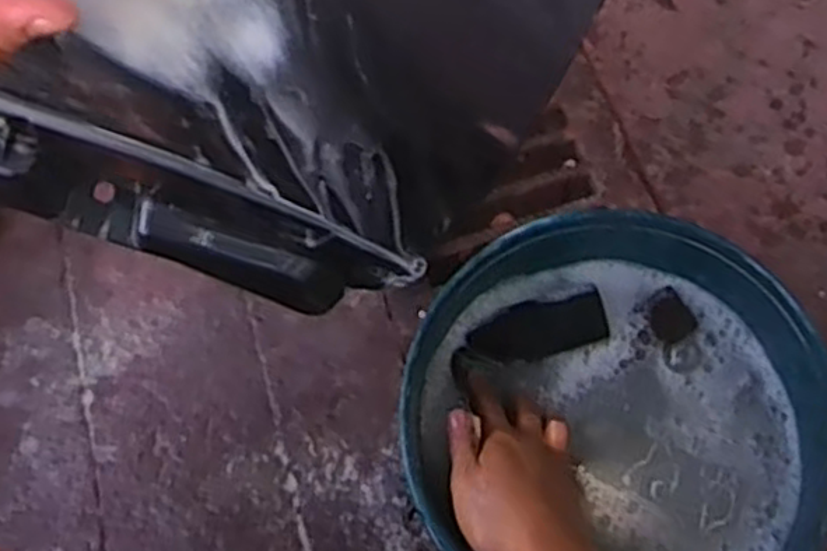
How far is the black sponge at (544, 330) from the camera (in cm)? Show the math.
Edges: (460, 350), (606, 312)
True size ≈ 11.9 cm
Size in pixels = sqrt((606 - 460)^2 + (350 - 312)^2) = 151 px
Focal length ≈ 920 px
Depth = focal length * true size / size in pixels = 920 * 11.9 / 151 = 72.5 cm
